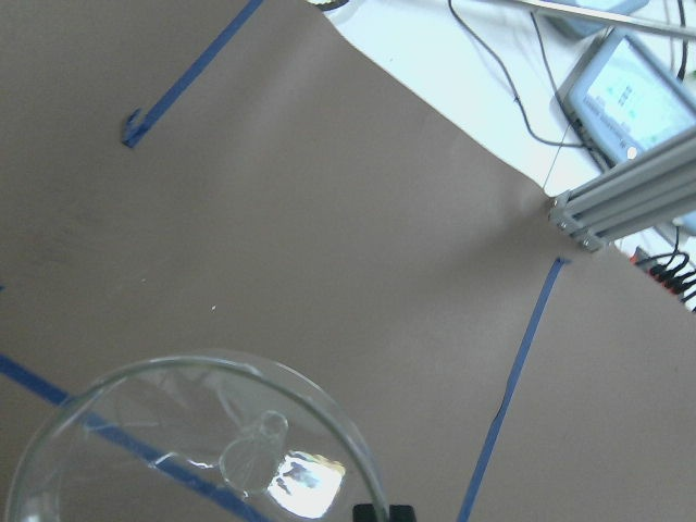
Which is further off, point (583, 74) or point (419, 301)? Point (583, 74).
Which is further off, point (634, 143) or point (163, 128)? Point (634, 143).
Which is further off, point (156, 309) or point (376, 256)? Point (376, 256).
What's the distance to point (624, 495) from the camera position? About 0.477 m.
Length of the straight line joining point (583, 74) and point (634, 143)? About 0.125 m.
